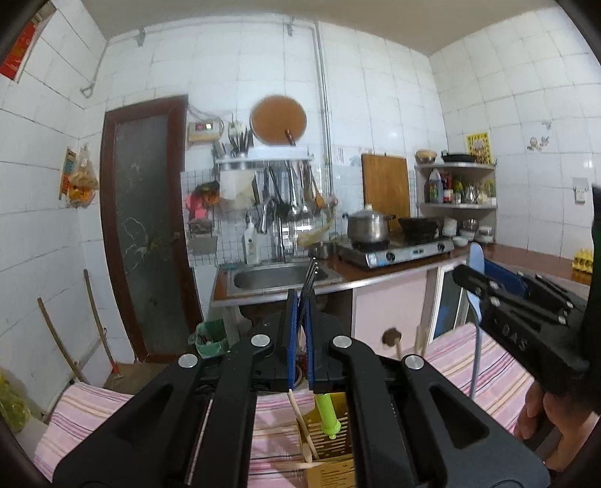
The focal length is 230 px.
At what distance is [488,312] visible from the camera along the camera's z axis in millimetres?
96

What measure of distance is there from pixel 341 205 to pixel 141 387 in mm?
1879

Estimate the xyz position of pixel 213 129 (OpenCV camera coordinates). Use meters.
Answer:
(-0.528, -0.664, 1.226)

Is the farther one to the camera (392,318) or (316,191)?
(316,191)

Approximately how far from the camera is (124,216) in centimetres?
117.8

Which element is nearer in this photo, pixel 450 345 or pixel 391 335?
pixel 450 345

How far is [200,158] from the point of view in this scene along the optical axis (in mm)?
1256

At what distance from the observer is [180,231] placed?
129.3 centimetres

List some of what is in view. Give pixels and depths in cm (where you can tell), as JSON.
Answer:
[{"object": "fork", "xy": [309, 280]}, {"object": "pink striped desk", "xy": [94, 413]}, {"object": "wooden stick", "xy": [301, 420], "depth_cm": 19.9}, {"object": "slotted utensil box", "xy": [331, 447]}]

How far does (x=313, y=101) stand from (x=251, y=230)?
3.218 feet

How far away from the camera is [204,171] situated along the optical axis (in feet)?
4.18

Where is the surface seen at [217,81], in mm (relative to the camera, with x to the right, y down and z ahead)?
(-546, -1043, 1202)

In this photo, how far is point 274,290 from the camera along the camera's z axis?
3.047ft

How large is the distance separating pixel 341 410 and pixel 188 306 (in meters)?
1.42

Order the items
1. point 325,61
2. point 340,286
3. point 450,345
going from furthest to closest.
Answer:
point 325,61, point 340,286, point 450,345

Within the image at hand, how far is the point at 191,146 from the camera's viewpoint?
1.23 meters

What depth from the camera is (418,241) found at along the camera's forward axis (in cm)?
128.9

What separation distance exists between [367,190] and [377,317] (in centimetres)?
88.0
